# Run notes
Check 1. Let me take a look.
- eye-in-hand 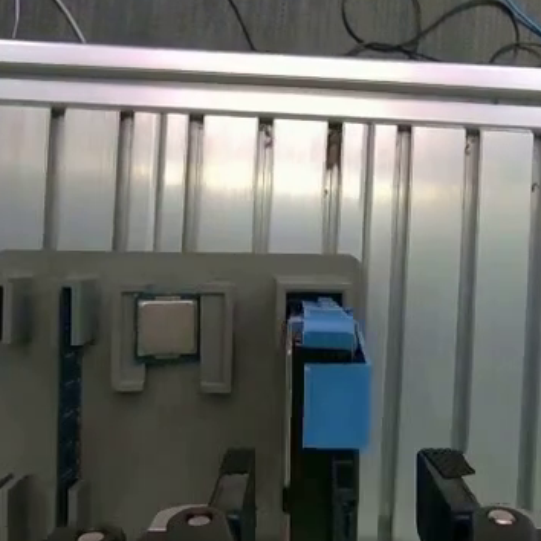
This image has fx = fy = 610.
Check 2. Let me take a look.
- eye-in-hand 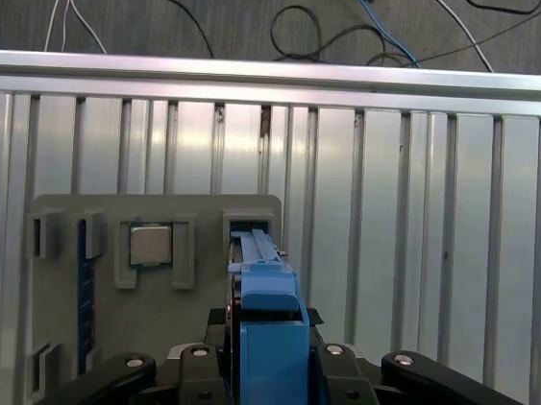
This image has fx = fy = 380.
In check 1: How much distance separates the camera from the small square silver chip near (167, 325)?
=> around 32.8 centimeters
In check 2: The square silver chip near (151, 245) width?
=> around 3.2 centimeters
